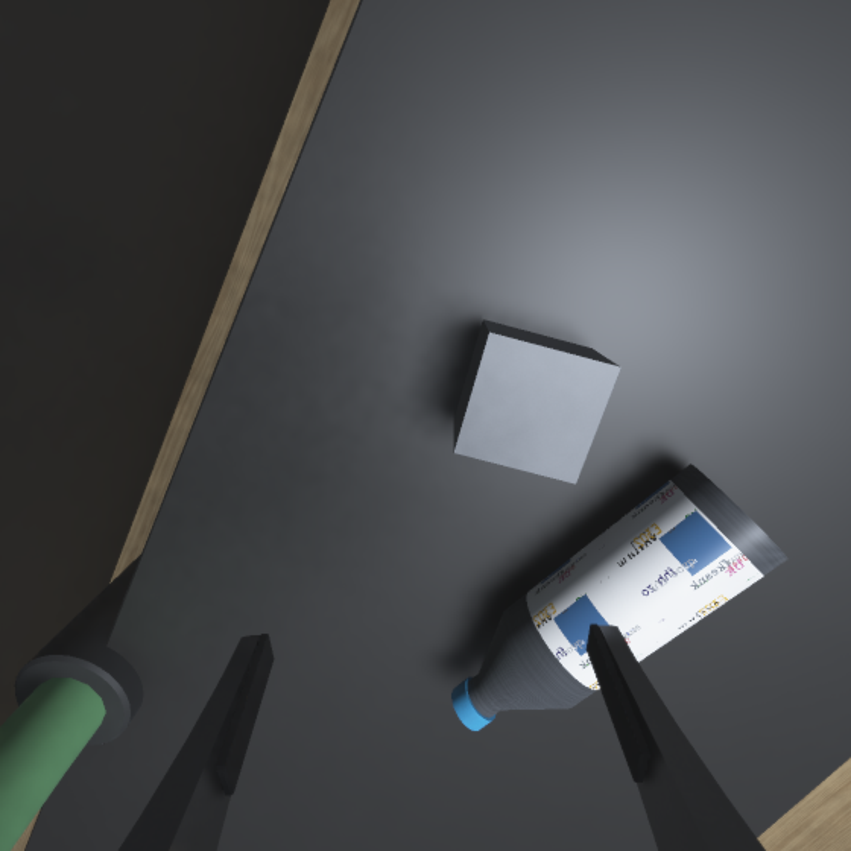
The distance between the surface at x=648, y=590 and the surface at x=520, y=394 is 13.0cm.
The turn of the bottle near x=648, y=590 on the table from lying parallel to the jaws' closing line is 45 degrees.
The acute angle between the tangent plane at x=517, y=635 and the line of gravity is 24 degrees.
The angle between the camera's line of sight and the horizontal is 71 degrees.
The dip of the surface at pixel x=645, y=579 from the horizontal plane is 37 degrees.
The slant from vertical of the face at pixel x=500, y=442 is 90 degrees.
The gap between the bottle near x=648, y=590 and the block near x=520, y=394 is 5.2cm.
